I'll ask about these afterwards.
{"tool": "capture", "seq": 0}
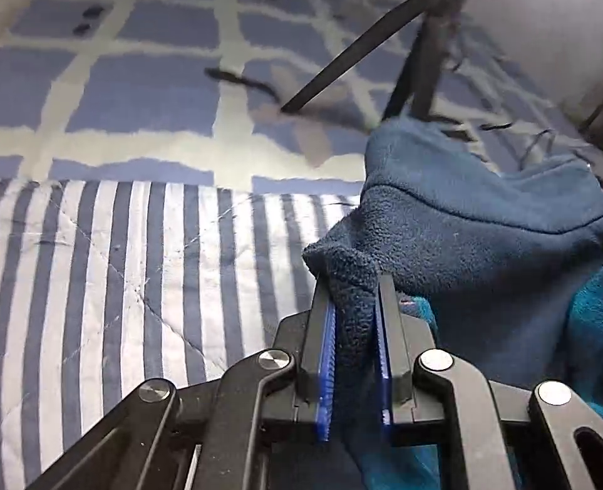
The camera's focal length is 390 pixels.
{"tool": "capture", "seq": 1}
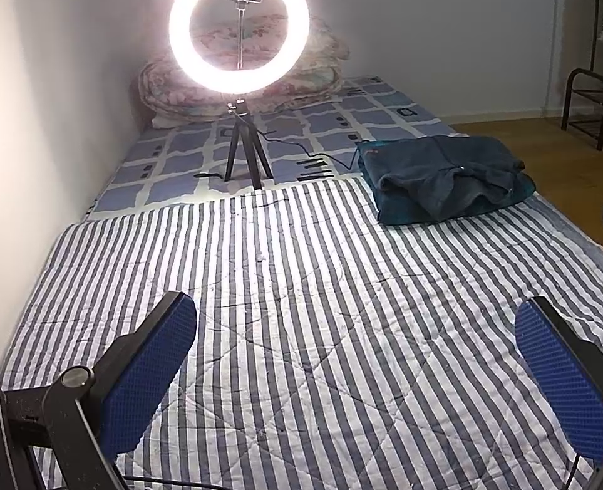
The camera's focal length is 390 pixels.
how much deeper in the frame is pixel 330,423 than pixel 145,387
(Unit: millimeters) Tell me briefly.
Approximately 287 millimeters.
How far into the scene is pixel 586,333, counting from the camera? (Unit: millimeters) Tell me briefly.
Around 398 millimeters.
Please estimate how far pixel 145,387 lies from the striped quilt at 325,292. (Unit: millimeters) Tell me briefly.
approx 466 millimeters
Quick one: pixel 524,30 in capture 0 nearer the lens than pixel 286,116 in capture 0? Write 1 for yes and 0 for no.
0
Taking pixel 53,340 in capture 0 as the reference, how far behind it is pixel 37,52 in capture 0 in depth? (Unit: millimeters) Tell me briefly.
About 128 millimeters further away.
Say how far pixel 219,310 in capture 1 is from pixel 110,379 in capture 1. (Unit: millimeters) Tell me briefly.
My estimate is 466 millimeters.
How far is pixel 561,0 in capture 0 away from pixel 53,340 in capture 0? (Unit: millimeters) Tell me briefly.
I get 1917 millimeters.
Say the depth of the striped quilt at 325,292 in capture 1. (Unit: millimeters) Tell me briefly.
About 546 millimeters from the camera.
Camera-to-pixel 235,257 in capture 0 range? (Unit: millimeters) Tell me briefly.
The camera is 221 millimeters from pixel 235,257 in capture 0.
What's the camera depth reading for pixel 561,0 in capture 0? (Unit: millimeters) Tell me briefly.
Somewhere near 1132 millimeters.
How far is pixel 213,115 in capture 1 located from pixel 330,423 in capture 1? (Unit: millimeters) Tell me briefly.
approx 1130 millimeters
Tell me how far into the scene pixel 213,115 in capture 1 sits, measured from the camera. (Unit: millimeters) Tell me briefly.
That's 1252 millimeters.
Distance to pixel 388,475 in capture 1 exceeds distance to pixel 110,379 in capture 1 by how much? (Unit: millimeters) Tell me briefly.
Roughly 237 millimeters farther from the camera.
